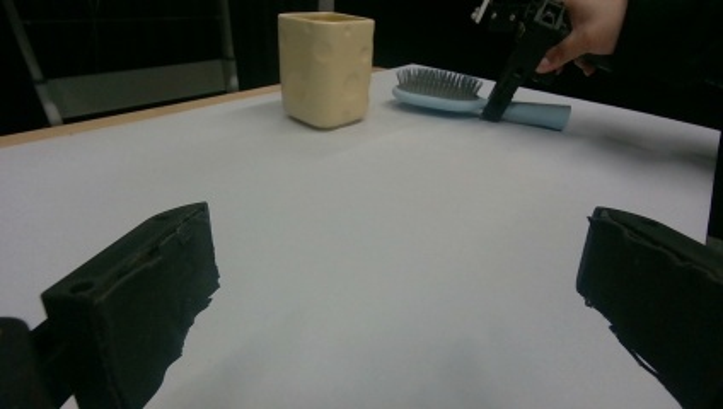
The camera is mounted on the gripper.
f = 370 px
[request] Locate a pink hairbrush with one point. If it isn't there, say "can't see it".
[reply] can't see it
[request] Find the distance between the light blue hairbrush and the camera. Round it. Spell it out. If it isn't there, say "can't see it".
[reply] forty-eight centimetres
[request] Where in the image can you see the cream square cup? If it isn't there, say "can't see it".
[reply] (326,69)
[request] Please identify which of the point at (461,176) and the point at (478,234) is nearest the camera.
[reply] the point at (478,234)
[request] From the point at (389,91), how far is the point at (171,181)? Round it. Spell it out.
[reply] thirty-seven centimetres
